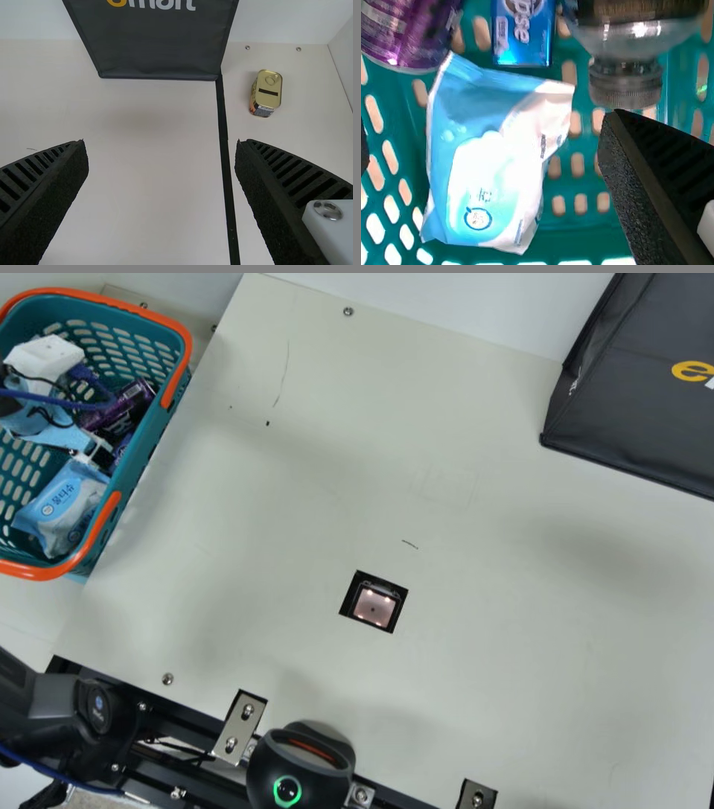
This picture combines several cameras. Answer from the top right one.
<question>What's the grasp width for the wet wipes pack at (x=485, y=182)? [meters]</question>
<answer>0.074</answer>
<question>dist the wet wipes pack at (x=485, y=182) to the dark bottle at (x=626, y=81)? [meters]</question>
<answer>0.102</answer>
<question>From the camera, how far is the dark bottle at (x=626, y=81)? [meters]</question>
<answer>0.166</answer>
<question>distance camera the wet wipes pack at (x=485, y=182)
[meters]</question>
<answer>0.198</answer>
